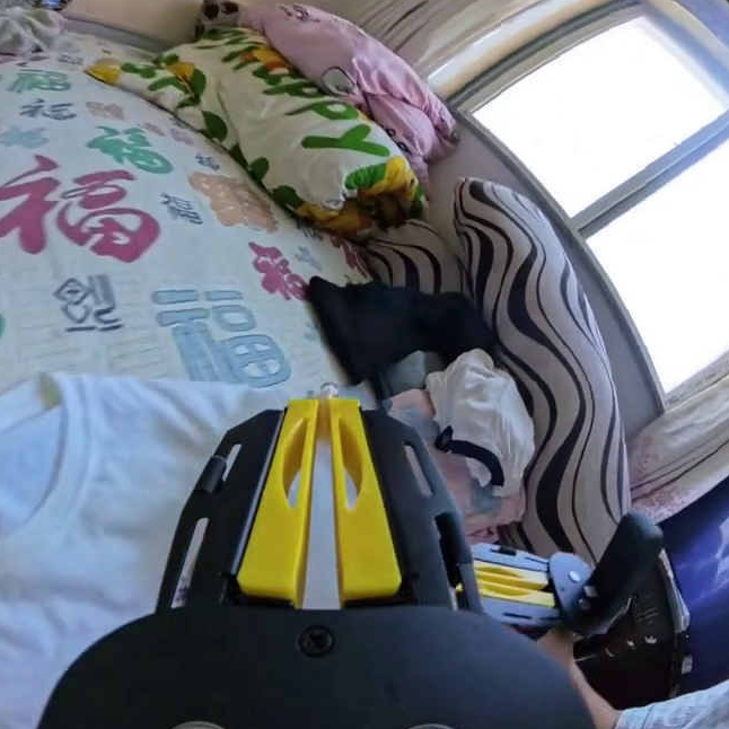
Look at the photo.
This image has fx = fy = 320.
Quick one: the surface at (154, 134) nearer the lens than the surface at (412, 555)?

nope

Estimate how far from the lens the surface at (538, 273) is. Measure in inches. Round it.

23

Determine whether the surface at (526, 289) is located at a distance greater than 12 inches from the camera.

yep

does the surface at (442, 335) sit closer to the lens than the surface at (403, 221) does

yep

please estimate depth for the surface at (535, 256)
Measure in inches. Round it.

24

how far between the surface at (442, 335) and the surface at (538, 273)
Measure in inches. Round it.

10

Quick check: how far is the surface at (412, 555) from the surface at (154, 134), in inches? Round it.

30

